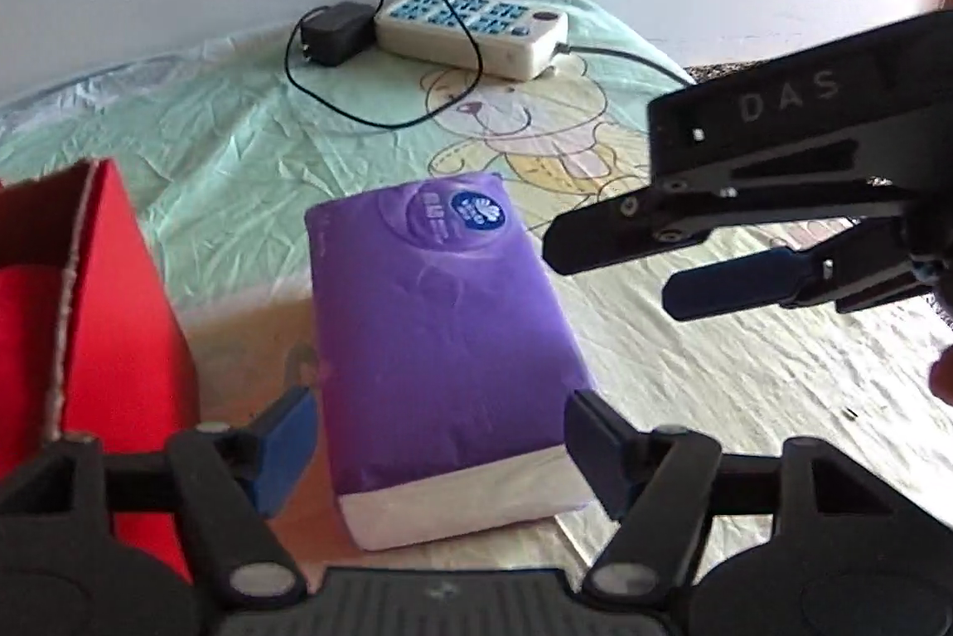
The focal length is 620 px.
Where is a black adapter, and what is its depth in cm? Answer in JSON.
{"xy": [334, 32], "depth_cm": 50.9}
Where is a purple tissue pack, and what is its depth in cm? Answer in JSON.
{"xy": [449, 358], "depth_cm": 21.6}
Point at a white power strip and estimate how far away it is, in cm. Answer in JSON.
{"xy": [518, 36], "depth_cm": 48.9}
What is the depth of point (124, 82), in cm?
51.9
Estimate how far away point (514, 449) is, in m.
0.190
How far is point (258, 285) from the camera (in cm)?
33.6
